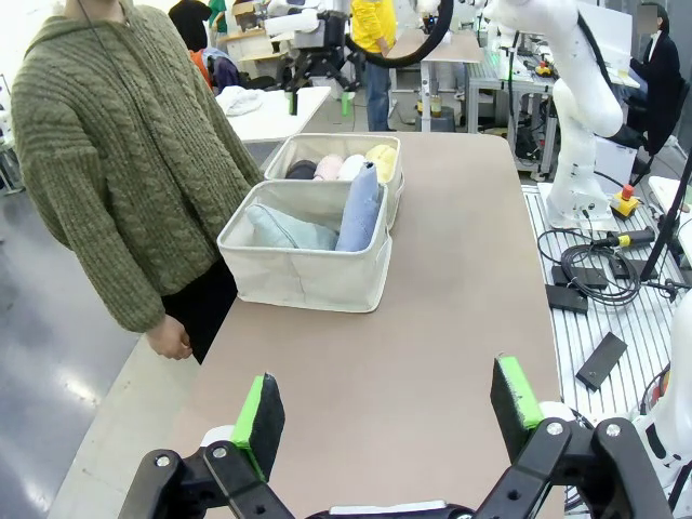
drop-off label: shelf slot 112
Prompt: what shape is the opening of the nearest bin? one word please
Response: rectangular

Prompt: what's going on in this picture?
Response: a gripper is over a table with two fabric bins of soft items, with a person standing beside it and robot arms and other people around the room.

Prompt: Can you estimate how far the surface at [56, 111] is from the surface at [527, 334]?
Response: 86.5 cm

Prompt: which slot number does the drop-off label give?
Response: slot 112

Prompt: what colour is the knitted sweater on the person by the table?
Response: the sweater is olive green.

